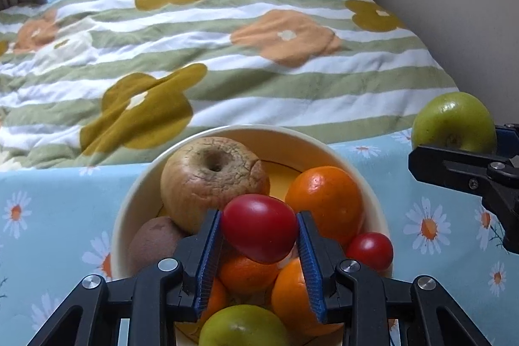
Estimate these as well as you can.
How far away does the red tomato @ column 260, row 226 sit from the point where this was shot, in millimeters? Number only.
102
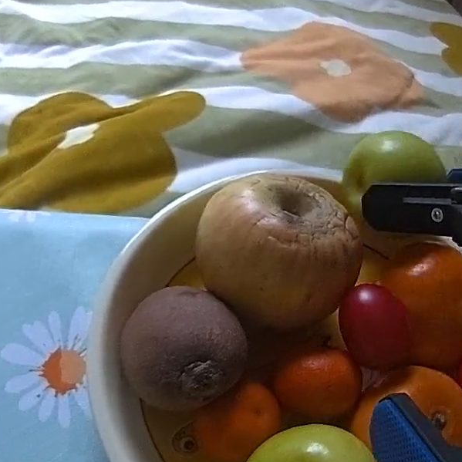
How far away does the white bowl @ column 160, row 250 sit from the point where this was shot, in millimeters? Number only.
226
